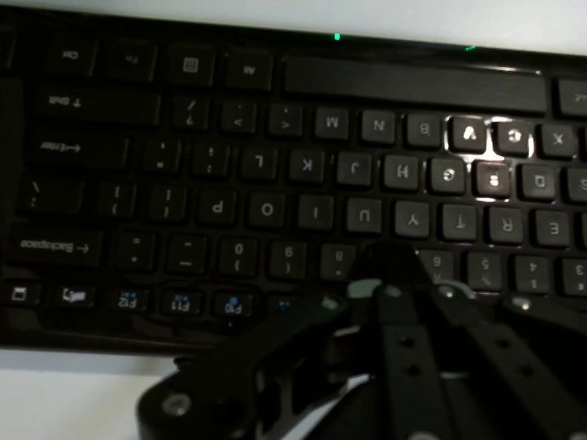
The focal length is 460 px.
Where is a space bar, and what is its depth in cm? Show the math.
Position in the image: (479, 89)
Edge pixels: (285, 73), (545, 94)
Apparent size = sqrt((545 - 285)^2 + (94 - 73)^2) = 261 px
Actual size ≈ 11.0 cm
Distance from the camera = focal length * actual size / apparent size = 460 * 11.0 / 261 = 19.4 cm
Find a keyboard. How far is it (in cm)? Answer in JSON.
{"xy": [163, 168], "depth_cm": 17.7}
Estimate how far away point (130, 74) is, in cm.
18.5
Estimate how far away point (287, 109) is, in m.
0.185
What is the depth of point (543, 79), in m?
0.195
